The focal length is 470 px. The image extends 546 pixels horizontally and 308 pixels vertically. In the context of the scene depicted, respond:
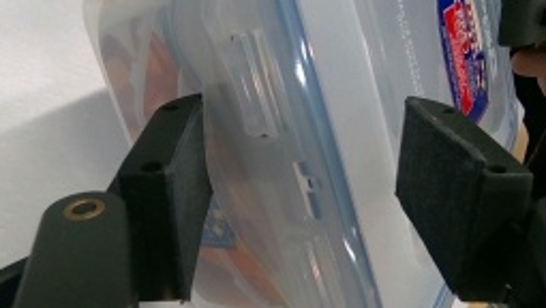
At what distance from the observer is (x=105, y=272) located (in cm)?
6.1

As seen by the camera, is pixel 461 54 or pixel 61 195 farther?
pixel 461 54

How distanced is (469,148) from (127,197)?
6.0cm

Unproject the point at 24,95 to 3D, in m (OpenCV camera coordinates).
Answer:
(-0.079, -0.019, 0.146)

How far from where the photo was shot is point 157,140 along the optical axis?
88 millimetres

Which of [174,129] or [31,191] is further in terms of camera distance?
[31,191]

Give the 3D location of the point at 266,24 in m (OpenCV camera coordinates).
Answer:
(-0.001, -0.024, 0.087)

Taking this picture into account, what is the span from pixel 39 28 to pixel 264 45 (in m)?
0.111

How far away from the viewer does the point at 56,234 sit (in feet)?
0.222

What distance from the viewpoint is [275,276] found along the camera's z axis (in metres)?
0.116

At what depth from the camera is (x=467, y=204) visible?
79mm

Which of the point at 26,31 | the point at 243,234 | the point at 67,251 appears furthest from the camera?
the point at 26,31

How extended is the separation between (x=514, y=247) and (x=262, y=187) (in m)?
0.051

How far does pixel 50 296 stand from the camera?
0.187ft

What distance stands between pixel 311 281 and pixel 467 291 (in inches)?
1.32

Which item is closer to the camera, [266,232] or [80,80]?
[266,232]

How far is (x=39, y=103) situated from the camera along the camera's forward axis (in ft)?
0.488

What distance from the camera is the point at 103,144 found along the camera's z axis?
0.156 meters

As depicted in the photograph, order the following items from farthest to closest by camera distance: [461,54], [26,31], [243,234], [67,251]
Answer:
[461,54] > [26,31] > [243,234] > [67,251]

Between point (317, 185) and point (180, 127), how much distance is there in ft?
0.097

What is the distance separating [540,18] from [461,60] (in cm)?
4.6

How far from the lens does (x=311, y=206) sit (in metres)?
0.095

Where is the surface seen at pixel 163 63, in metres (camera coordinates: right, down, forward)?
(-0.028, -0.023, 0.117)
